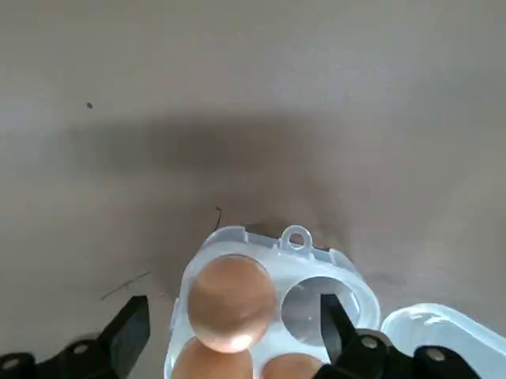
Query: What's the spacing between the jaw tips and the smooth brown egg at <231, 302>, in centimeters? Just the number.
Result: 2.0
